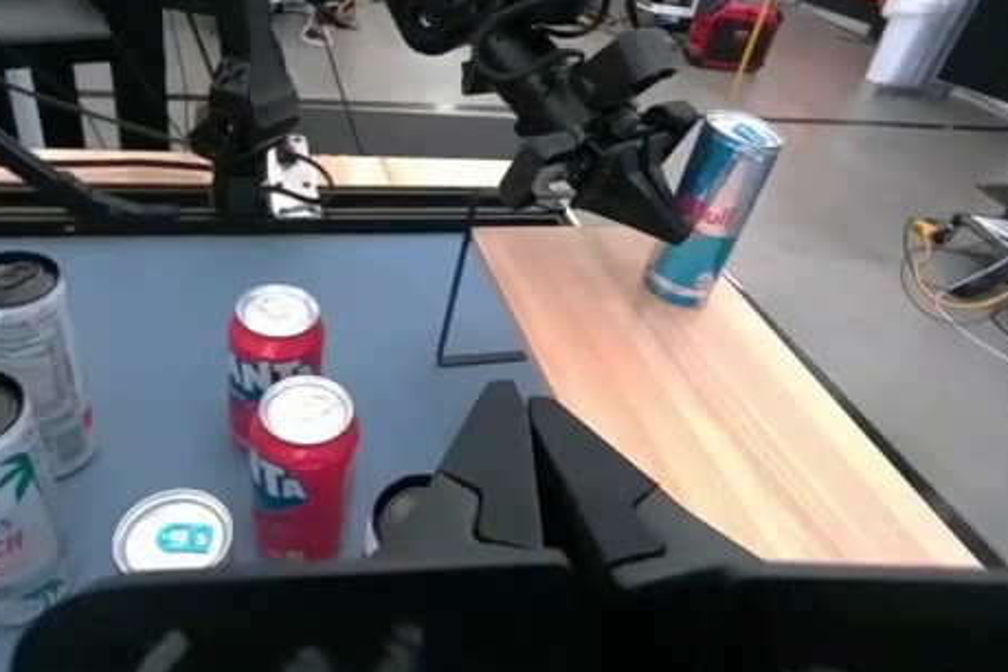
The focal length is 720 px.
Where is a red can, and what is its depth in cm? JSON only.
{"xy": [308, 422], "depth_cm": 41.7}
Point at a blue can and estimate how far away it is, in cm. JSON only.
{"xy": [736, 139], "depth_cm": 47.0}
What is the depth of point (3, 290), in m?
0.423
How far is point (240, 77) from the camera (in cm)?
66.0
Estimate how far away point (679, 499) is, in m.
0.385
